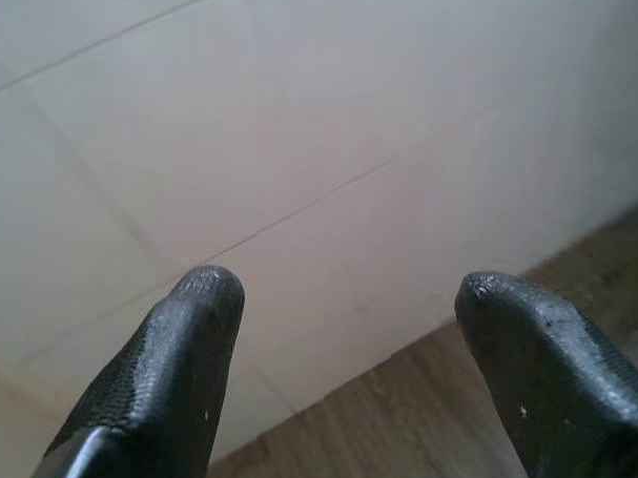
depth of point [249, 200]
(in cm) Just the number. 45.1
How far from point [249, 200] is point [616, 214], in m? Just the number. 0.845
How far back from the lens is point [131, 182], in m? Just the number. 0.386
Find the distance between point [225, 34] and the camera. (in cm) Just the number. 34.0
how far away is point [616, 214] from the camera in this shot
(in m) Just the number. 0.904
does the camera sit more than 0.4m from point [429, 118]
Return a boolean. True
